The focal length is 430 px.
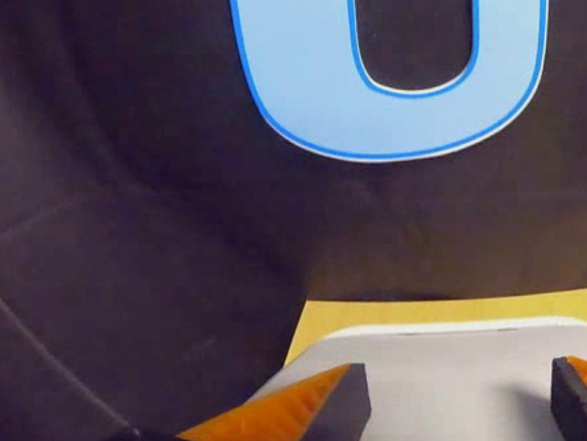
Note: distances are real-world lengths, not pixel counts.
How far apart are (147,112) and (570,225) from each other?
564mm

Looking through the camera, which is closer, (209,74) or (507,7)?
(507,7)

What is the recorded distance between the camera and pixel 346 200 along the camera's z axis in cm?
51.1

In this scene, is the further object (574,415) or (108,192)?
(108,192)

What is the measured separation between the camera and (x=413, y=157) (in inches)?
17.07

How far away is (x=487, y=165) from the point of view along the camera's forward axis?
1.406 ft

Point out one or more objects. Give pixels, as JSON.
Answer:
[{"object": "lid", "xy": [468, 433]}]

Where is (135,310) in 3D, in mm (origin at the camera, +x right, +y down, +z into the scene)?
(-271, 169, 652)

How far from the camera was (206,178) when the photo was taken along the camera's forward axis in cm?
53.5

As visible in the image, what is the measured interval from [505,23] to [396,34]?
106mm

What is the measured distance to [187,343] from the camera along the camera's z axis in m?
0.725

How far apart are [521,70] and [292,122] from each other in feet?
0.802

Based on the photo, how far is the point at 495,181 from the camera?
0.441m

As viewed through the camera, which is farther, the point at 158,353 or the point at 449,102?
the point at 158,353

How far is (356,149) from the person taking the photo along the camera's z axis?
44.2 centimetres

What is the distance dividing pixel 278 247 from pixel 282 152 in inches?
7.15

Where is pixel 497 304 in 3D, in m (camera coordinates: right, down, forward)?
(0.317, 0.165, 0.616)

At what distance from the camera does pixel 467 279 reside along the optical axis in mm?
583
